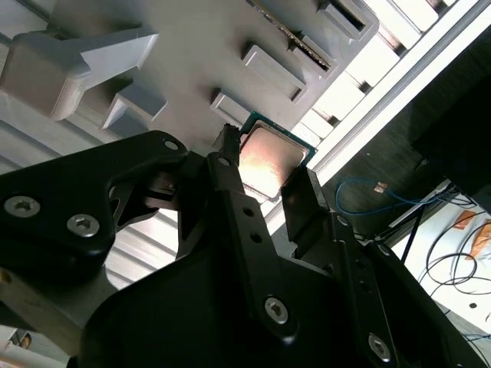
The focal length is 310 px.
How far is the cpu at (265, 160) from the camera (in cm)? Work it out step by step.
Real size ≈ 3.6 cm
Edges: (248, 189), (285, 129)
Size in pixels = √((285 − 248)² + (189 − 129)²) = 70 px
Distance = focal length × real size ÷ size in pixels = 310 × 3.6 ÷ 70 = 15.9 cm
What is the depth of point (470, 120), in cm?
100.9
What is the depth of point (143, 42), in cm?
23.2
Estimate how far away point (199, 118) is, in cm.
28.3
